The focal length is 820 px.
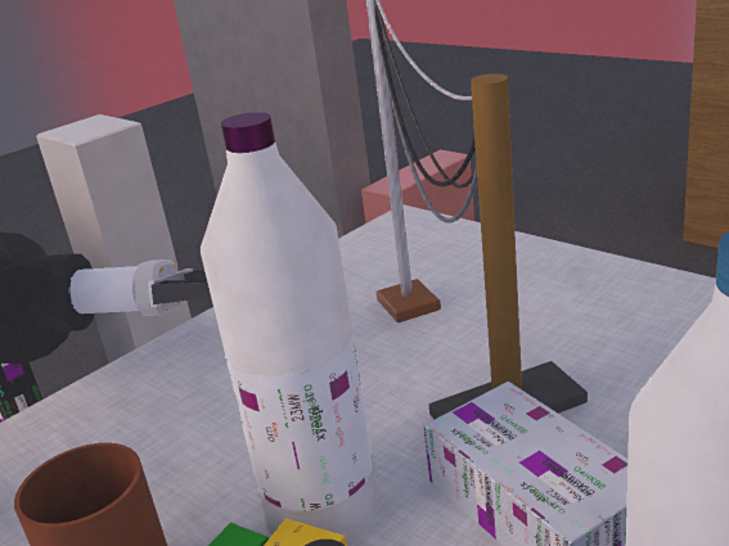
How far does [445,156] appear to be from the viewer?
9.110ft

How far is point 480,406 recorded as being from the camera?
633mm

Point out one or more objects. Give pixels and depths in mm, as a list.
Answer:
- box [534, 483]: 550 mm
- bottle [288, 338]: 518 mm
- mug [102, 535]: 506 mm

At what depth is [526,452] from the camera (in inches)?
22.79

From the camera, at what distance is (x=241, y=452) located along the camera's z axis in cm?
71.4

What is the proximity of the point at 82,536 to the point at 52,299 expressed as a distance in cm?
32.3

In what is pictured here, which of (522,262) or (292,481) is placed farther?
(522,262)

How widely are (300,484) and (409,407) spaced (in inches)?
7.45

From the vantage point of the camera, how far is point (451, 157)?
108.57 inches

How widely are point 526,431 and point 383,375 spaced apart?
21.5cm

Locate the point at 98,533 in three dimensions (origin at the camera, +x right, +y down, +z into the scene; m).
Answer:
(-0.160, 0.157, 0.504)

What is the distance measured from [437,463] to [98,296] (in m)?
0.363

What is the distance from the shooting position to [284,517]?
59.2 centimetres

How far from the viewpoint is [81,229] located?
1.840 meters

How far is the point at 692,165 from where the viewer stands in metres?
2.644

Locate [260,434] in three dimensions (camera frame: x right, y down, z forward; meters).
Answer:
(-0.070, 0.110, 0.561)
